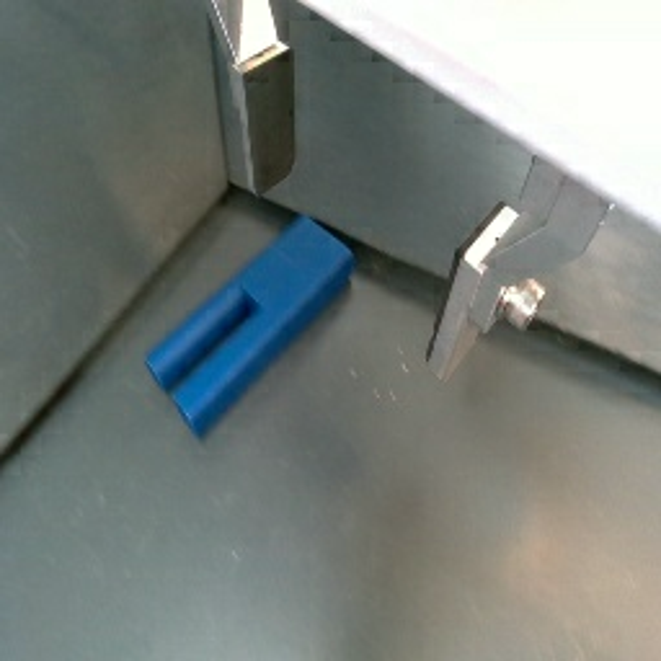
Operator: Can you tell if pixel <101, 564> is closer to the camera than pixel <499, 68>?
Robot: No.
Operator: I'd like the distance from the camera to pixel <114, 561>.
Robot: 5.9 inches.
Operator: What's the camera's distance to pixel <608, 512>?
Robot: 6.1 inches.
Operator: camera to pixel <130, 223> longer than camera to pixel <478, 455>?
Robot: Yes.
